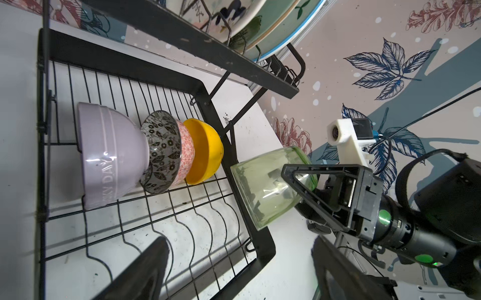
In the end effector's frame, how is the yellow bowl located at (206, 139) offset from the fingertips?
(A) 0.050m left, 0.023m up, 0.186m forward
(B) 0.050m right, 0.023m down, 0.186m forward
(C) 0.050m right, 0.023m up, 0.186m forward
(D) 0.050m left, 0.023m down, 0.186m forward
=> (D)
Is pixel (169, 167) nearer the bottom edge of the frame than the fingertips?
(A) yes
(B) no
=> (B)
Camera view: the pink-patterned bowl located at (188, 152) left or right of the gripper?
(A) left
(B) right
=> (A)
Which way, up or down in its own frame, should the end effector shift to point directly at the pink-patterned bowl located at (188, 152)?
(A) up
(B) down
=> (B)
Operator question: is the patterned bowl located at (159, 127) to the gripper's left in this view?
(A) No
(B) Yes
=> (B)
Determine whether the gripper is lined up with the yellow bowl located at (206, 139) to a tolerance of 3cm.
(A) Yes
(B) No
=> (B)
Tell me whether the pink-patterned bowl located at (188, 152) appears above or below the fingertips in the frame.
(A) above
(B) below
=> (A)
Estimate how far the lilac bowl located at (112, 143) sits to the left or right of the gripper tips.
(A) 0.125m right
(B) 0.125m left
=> (B)
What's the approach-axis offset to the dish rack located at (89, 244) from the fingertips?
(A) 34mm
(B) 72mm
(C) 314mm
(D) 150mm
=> (B)
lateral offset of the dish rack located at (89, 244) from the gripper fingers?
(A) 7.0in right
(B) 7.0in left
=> (B)
